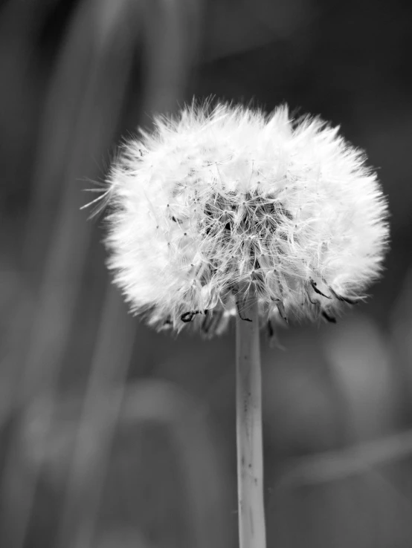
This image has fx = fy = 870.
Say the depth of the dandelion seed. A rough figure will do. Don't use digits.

fourteen centimetres

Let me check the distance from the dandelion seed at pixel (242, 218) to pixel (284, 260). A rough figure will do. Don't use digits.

one centimetre

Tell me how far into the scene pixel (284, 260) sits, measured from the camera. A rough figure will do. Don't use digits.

thirteen centimetres

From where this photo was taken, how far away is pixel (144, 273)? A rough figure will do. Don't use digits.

fourteen centimetres

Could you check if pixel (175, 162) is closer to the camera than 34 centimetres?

yes

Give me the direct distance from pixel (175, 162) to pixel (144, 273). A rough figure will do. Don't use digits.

two centimetres

